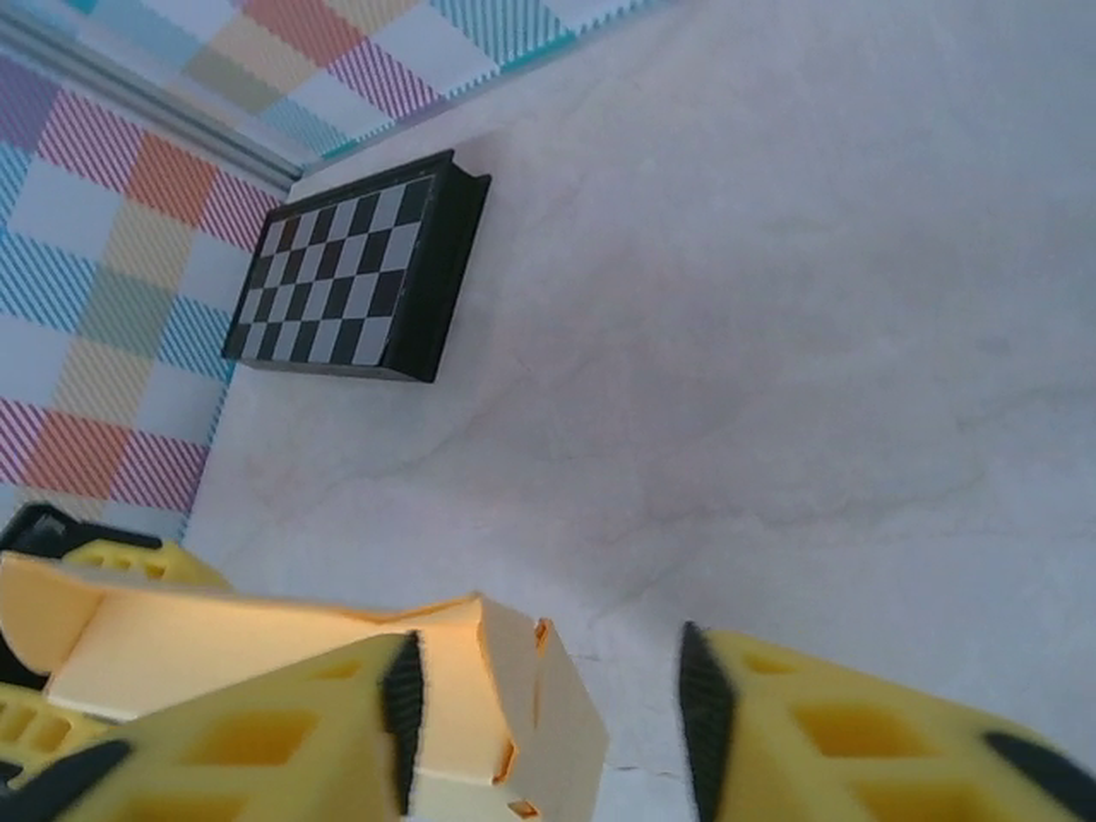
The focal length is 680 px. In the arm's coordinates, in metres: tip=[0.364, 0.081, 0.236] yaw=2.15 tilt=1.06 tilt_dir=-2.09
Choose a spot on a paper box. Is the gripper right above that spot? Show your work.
Paper box: pixel (127, 646)
Spot straight below the gripper: (930, 698)
Offset right in the picture ~ -0.163 m
Offset up in the picture ~ 0.014 m
Picture right, in the arm's axes = (cos(yaw), sin(yaw)) = (cos(2.15), sin(2.15)) = (-0.547, 0.837)
Picture up, in the arm's axes = (-sin(yaw), cos(yaw)) = (-0.837, -0.547)
Move = offset right * picture right + offset up * picture up = -0.163 * (-0.547, 0.837) + 0.014 * (-0.837, -0.547) = (0.077, -0.144) m
Goal = tip + move = (0.364, 0.081) + (0.077, -0.144) = (0.441, -0.063) m
Distance to move = sqrt(0.077**2 + (-0.144)**2) = 0.163 m
Lined up (within 0.02 m)? 0.163 >= 0.02, so no
